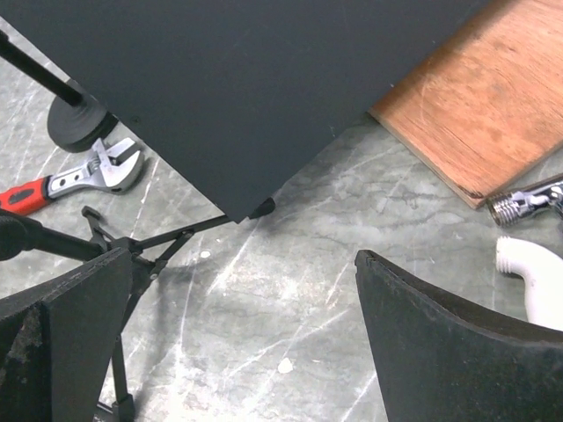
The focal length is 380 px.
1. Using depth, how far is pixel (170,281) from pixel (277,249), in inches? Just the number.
3.8
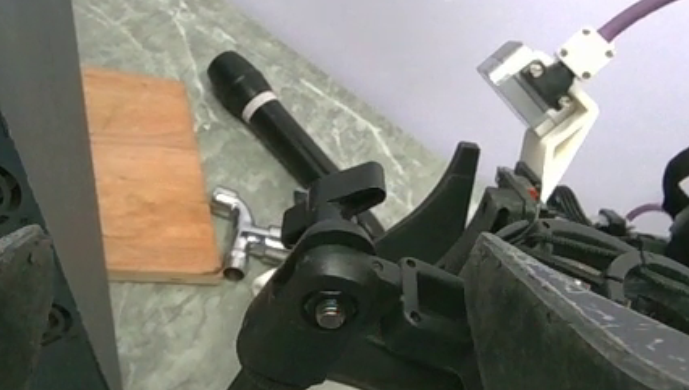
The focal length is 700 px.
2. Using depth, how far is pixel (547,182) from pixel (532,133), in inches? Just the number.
1.0
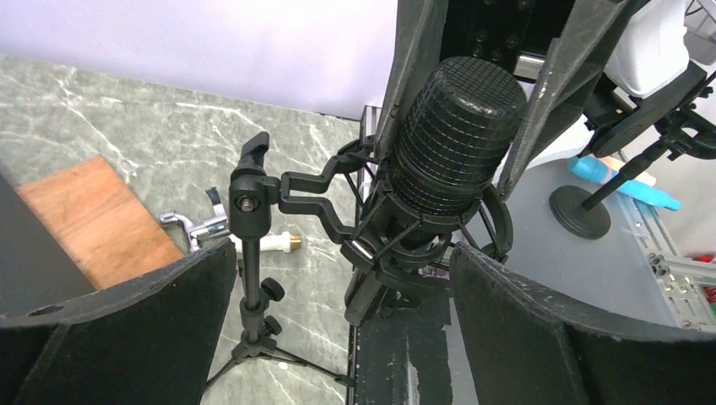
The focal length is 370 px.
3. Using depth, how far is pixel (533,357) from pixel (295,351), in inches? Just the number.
15.0
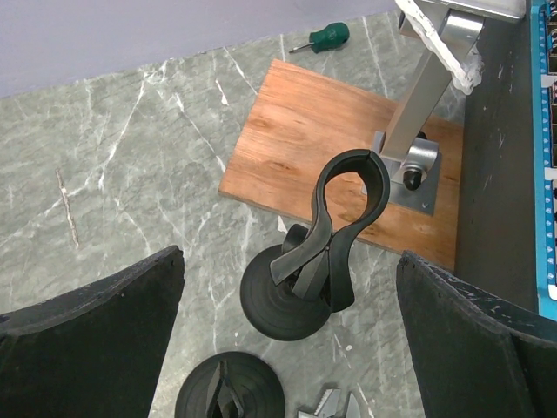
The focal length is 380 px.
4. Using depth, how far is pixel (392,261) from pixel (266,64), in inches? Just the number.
13.1
